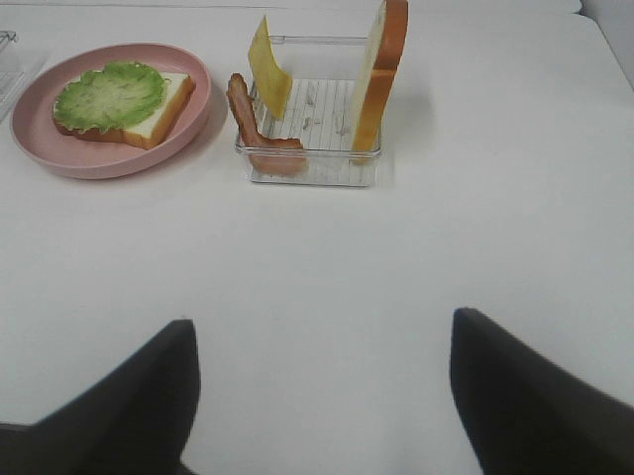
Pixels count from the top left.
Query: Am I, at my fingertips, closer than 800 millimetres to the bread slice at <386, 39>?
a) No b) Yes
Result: b
